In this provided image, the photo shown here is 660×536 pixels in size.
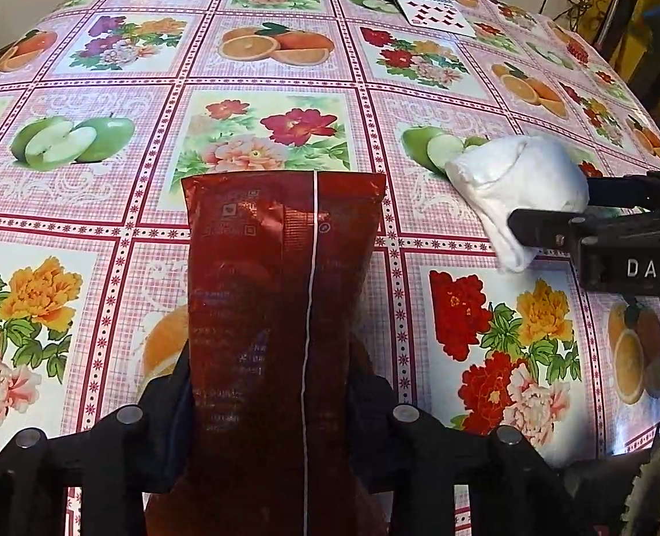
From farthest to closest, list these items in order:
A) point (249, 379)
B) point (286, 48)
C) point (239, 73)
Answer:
point (286, 48) > point (239, 73) > point (249, 379)

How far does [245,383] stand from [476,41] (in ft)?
1.306

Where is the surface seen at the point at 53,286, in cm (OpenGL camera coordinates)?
(-12.2, -1.0, -12.3)

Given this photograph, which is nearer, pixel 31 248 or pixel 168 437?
pixel 168 437

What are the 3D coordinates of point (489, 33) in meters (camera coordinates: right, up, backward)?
(0.209, 0.275, -0.332)

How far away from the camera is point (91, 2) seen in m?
0.226

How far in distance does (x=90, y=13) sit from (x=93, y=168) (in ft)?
0.744

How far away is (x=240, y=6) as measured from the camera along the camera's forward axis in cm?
26.9

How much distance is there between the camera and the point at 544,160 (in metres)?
0.178

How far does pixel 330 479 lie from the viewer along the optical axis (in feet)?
0.270

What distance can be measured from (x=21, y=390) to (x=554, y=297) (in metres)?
0.261

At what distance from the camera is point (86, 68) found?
0.188 m

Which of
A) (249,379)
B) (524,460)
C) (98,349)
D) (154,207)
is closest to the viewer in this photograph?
(524,460)

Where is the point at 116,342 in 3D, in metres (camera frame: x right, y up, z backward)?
(-0.084, -0.031, -0.121)

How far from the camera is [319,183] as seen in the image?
0.377 ft

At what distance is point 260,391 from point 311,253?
0.042 m

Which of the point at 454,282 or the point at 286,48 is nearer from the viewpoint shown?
the point at 454,282

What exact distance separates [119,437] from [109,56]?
0.893ft

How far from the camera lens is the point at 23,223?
13.0cm

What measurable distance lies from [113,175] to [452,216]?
0.178 m

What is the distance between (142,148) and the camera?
16.7 centimetres

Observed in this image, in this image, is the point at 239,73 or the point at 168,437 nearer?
the point at 168,437

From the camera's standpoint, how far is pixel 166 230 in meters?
0.148
